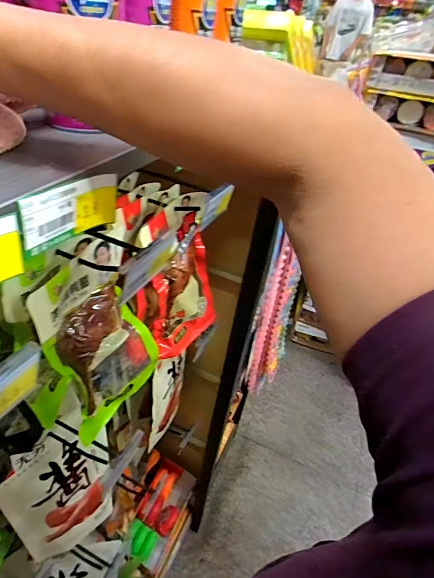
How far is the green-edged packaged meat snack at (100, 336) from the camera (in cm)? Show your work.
Edges: (92, 238), (92, 442)
Real size ≈ 23.9 cm
Size in pixels = 442 − 238 = 204 px
Focal length ≈ 370 px
Distance from the camera = focal length × real size / size in pixels = 370 × 23.9 / 204 = 43.3 cm
